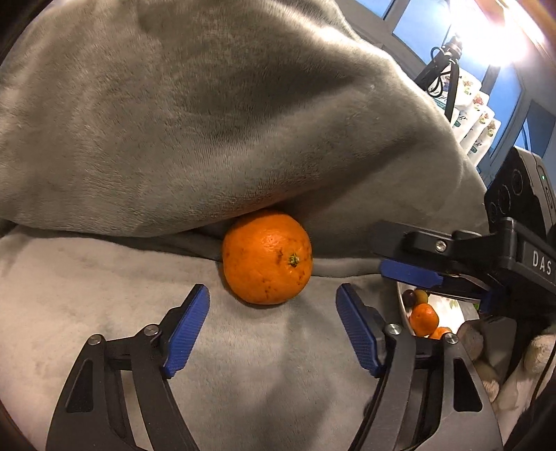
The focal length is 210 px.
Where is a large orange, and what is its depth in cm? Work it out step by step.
Location: (267, 254)
Edges: (263, 209), (271, 303)
Size in pixels = sqrt((271 - 263)^2 + (303 - 209)^2) = 94 px
Actual size: about 6.8 cm
Distance from the camera = focal length * actual size / size in pixels = 210 * 6.8 / 94 = 15.2 cm
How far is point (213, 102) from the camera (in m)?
0.098
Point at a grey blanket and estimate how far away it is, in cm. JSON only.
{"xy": [153, 121], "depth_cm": 9.8}
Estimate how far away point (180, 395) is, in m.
0.090
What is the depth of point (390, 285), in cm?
24.7
